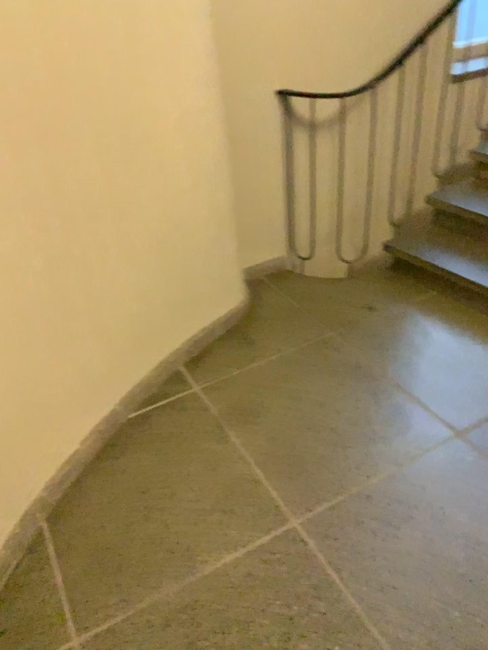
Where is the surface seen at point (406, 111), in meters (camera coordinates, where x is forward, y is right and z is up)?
(2.84, 0.87, 1.09)

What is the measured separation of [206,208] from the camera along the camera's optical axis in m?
2.13

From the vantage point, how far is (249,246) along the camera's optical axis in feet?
8.90

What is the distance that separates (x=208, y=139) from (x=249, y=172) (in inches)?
22.7

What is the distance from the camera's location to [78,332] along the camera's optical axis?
1.73 m

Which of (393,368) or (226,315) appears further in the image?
(226,315)

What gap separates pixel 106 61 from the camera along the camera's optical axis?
1.58 meters

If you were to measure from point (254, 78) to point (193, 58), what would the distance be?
0.59 m

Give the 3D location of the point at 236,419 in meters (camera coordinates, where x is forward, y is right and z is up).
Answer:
(2.02, -0.02, -0.38)

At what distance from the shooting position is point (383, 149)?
290 cm

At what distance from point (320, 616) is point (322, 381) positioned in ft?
3.08

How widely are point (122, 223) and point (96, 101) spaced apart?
1.28 ft

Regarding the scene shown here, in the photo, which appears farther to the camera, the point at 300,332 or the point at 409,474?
the point at 300,332

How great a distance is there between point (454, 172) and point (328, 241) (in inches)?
39.3

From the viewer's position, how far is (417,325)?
2.43 m

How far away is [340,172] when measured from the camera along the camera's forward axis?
9.25 feet

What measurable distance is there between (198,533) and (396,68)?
7.69 feet

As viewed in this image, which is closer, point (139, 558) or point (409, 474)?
point (139, 558)

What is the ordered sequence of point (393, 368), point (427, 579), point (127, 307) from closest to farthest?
point (427, 579)
point (127, 307)
point (393, 368)

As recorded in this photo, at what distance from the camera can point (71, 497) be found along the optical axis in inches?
69.5

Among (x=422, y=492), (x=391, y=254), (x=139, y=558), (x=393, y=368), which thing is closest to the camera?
(x=139, y=558)

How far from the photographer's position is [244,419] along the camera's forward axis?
2.02m

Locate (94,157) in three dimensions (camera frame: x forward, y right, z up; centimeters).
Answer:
(163, -45, 49)
